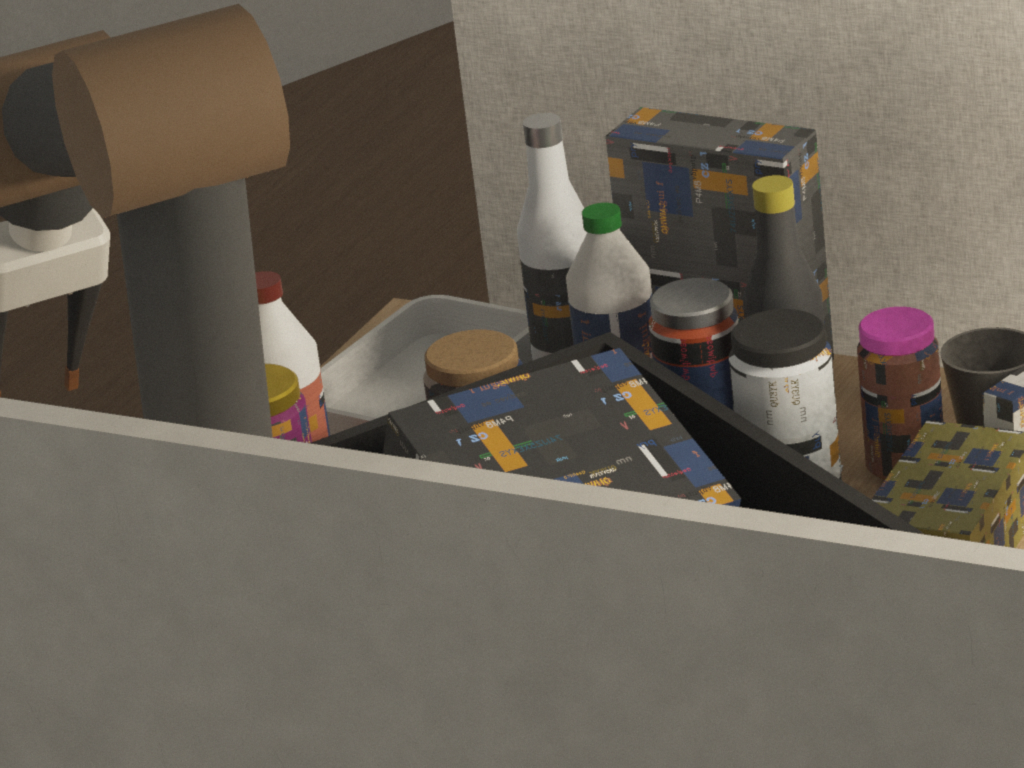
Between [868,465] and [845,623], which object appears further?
[868,465]

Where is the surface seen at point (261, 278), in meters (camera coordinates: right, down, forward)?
(-0.188, -0.079, 2.744)

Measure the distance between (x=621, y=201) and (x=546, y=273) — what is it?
8.6cm

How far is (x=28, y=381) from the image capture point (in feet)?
16.26

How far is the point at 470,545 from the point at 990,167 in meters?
1.15

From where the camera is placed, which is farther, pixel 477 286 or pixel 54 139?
pixel 477 286

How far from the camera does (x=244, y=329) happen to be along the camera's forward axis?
7.228 ft

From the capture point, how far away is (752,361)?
2.65 metres

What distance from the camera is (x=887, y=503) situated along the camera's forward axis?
8.563 ft

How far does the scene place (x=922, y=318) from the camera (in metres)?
2.73

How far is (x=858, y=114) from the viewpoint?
3.07 metres

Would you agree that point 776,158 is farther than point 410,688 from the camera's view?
Yes

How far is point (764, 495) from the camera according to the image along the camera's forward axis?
2612 millimetres

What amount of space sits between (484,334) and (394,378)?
0.19 m

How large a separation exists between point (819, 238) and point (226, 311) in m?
0.83

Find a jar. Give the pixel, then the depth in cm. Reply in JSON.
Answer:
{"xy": [896, 382], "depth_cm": 271.9}

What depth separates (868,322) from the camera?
2734mm

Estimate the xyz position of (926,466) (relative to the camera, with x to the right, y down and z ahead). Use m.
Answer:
(0.301, 0.060, 2.651)
